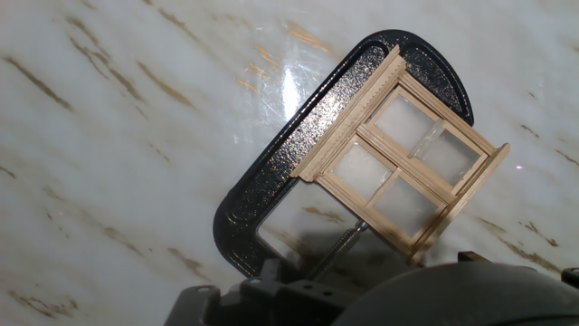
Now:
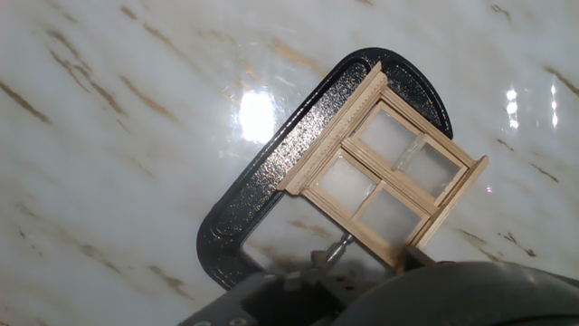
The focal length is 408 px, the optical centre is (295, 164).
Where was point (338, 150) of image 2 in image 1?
[353, 137]
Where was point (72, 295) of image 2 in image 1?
[97, 274]
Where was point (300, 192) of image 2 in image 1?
[314, 179]
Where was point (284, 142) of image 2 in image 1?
[299, 128]
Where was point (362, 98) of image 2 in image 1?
[379, 83]
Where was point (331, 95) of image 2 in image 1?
[347, 80]
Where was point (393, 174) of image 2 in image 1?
[409, 161]
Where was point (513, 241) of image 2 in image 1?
[534, 230]
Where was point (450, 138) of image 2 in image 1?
[470, 124]
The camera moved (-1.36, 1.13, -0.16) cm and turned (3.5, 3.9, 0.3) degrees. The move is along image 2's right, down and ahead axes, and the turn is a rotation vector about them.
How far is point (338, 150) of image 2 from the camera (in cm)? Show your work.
Match in image 1: (353, 137)
Lens distortion: small
Without the rotation = (353, 137) rotated by (-3.5, -3.9, -0.3) degrees = (325, 162)
Parallax in x = 325 - 338 = -13 px
Pixels from centre = 325 - 295 = 30 px
Depth = (focal length * move right - pixels from centre * move ahead) / parallax = (408 * (-1.36) - 30 * (-0.16)) / (-13) = (-554.88 - (-4.8)) / (-13) = -550.08 / (-13) = 42.3 cm
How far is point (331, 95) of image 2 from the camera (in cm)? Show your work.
Match in image 1: (347, 80)
Lens distortion: small
Without the rotation = (347, 80) rotated by (-3.5, -3.9, -0.3) degrees = (318, 106)
Parallax in x = 318 - 331 = -13 px
Pixels from centre = 318 - 295 = 23 px
Depth = (focal length * move right - pixels from centre * move ahead) / parallax = (408 * (-1.36) - 23 * (-0.16)) / (-13) = (-554.88 - (-3.68)) / (-13) = -551.2 / (-13) = 42.4 cm
